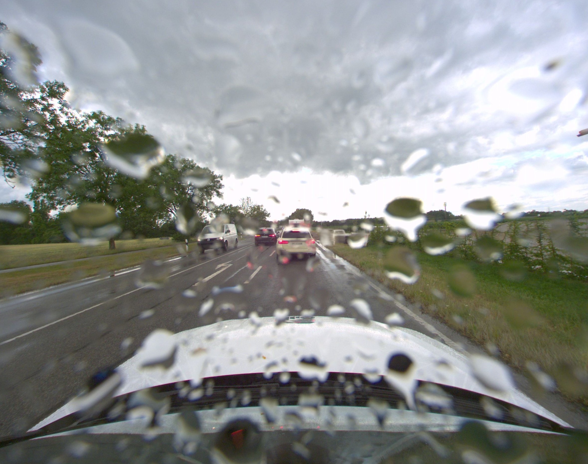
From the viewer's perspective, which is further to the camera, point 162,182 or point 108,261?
point 162,182

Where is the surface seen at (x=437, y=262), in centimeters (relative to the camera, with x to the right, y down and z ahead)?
(647, 133, 1106)

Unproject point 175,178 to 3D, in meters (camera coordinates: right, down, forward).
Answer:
(-15.53, -7.00, 31.38)

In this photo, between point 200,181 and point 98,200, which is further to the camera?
point 200,181

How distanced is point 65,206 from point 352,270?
23084 mm

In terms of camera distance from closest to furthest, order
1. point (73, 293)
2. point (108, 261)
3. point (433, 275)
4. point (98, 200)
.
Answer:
point (73, 293)
point (433, 275)
point (108, 261)
point (98, 200)

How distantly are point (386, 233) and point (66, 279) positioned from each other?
19163mm

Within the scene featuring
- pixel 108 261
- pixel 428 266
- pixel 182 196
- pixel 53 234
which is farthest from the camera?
pixel 53 234

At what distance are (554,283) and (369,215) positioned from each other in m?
28.0

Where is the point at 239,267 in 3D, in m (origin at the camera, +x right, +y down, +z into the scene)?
(-2.08, 1.34, 9.29)

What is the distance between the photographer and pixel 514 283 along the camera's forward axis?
7.06m

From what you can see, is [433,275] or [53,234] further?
[53,234]

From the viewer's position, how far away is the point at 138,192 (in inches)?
791

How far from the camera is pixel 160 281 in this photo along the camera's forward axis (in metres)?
7.13

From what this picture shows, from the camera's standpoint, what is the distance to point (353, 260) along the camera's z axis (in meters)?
10.0

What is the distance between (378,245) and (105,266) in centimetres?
1802

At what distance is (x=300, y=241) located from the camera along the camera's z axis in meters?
10.6

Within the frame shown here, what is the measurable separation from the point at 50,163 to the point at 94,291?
1025cm

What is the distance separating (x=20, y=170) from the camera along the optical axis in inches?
430

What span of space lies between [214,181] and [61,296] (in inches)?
1214

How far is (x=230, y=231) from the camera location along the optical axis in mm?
17901

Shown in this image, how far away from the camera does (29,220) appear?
74137mm

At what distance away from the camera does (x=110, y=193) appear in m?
18.5
